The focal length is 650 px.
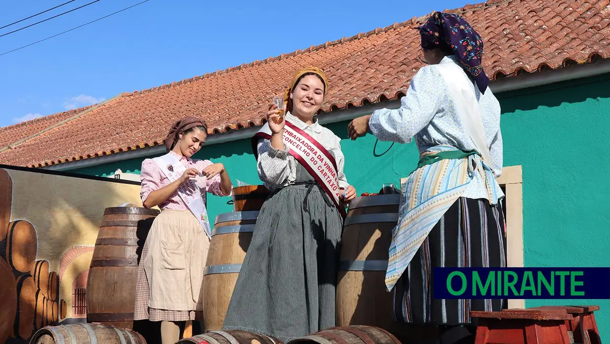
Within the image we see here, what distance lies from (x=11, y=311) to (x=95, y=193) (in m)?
1.45

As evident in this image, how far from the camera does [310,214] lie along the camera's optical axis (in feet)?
11.8

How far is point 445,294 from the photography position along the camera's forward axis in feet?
8.76

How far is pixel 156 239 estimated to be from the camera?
4.36 m

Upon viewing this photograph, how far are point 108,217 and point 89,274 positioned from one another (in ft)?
1.53

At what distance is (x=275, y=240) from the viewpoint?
355cm

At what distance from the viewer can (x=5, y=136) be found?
63.1 ft

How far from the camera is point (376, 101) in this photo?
7.64 meters

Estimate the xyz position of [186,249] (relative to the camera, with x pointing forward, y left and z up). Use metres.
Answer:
(4.39, 0.80, -0.52)

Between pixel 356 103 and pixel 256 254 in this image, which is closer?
pixel 256 254

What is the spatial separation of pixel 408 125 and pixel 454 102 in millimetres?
243

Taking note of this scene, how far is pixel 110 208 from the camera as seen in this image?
5.27m

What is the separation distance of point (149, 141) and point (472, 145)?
27.6 feet

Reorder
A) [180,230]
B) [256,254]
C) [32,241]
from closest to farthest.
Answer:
[256,254]
[180,230]
[32,241]

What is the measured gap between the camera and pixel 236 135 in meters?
9.45

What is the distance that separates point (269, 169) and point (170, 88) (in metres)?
13.0

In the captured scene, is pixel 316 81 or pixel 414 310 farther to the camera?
pixel 316 81

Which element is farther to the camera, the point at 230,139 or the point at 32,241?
the point at 230,139

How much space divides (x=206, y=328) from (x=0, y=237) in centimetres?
247

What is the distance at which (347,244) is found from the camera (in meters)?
3.48

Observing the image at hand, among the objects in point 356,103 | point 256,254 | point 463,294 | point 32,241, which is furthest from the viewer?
point 356,103

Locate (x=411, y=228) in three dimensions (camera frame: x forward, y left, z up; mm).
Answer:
(2828, -462, -245)

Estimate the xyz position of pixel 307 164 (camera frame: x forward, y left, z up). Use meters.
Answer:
(3.66, -0.01, 0.04)
